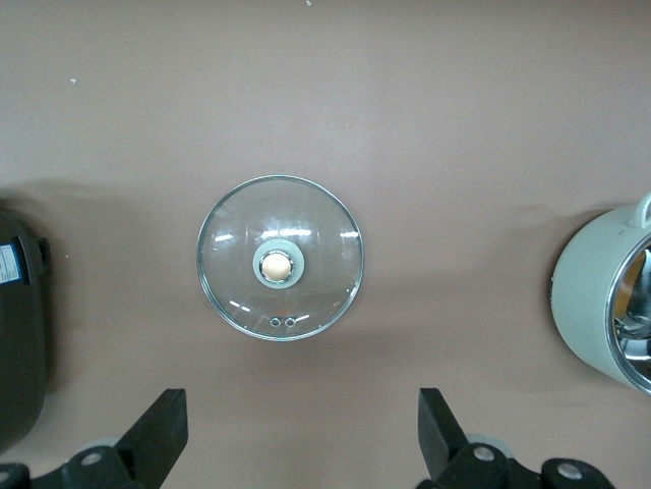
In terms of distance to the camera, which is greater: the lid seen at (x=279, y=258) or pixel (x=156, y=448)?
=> The lid seen at (x=279, y=258)
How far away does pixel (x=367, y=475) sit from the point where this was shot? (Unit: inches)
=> About 24.1 inches
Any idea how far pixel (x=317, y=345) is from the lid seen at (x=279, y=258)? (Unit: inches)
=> About 6.3 inches
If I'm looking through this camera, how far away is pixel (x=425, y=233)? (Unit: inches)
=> About 22.5 inches
